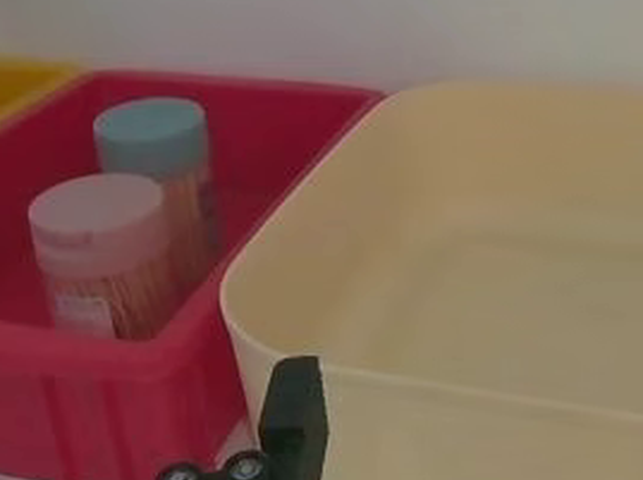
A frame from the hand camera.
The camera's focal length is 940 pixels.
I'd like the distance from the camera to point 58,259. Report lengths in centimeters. 35.7
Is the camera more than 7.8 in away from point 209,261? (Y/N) Y.
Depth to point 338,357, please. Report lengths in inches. 16.1
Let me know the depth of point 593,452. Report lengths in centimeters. 26.2
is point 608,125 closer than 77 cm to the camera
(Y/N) Y.
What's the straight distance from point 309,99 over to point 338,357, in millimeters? 163
